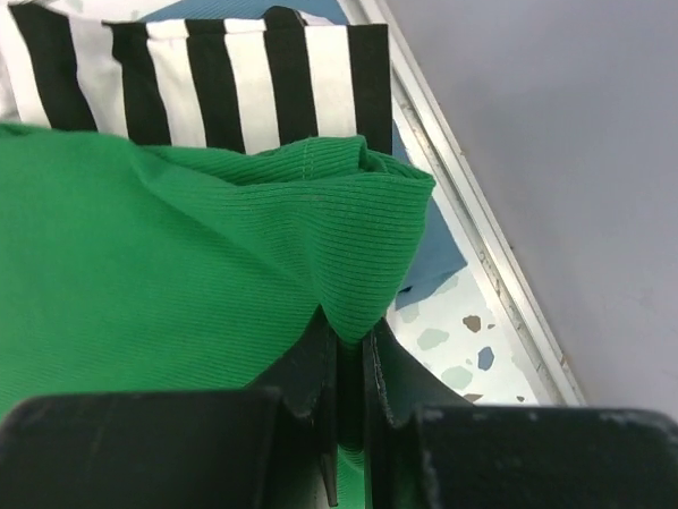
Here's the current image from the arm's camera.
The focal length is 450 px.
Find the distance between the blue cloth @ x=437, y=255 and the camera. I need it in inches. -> about 10.3 in
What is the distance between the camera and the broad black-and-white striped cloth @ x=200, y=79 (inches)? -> about 8.2 in
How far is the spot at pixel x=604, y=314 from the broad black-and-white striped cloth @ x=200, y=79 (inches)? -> about 10.3 in
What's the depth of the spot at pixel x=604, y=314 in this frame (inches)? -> about 10.4 in
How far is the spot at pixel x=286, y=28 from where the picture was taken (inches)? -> about 7.9 in
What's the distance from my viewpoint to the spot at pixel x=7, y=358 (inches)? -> about 7.0 in
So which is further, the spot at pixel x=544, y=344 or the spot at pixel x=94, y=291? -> the spot at pixel x=544, y=344
